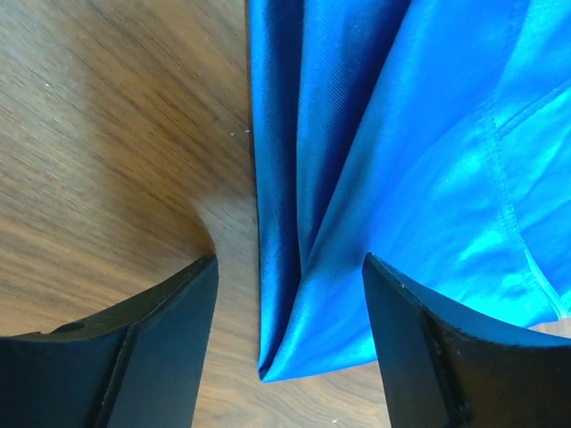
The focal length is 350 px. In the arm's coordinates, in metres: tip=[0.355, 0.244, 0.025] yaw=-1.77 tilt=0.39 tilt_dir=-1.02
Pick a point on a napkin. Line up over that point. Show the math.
Napkin: pixel (428, 178)
Going straight down, the gripper lands at: (287, 256)
Offset right in the picture: about 0.063 m
Offset up in the picture: about 0.028 m
Picture right, in the arm's axes = (cos(yaw), sin(yaw)) = (cos(-1.77), sin(-1.77)) = (-0.198, -0.980)
Picture up, in the arm's axes = (-sin(yaw), cos(yaw)) = (0.980, -0.198)
Move = offset right * picture right + offset up * picture up = 0.063 * (-0.198, -0.980) + 0.028 * (0.980, -0.198) = (0.015, -0.067) m
New position = tip + move = (0.355, 0.244) + (0.015, -0.067) = (0.370, 0.177) m
Distance to move = sqrt(0.015^2 + (-0.067)^2) = 0.069 m
Already lined up (within 0.02 m)? 0.069 >= 0.02, so no
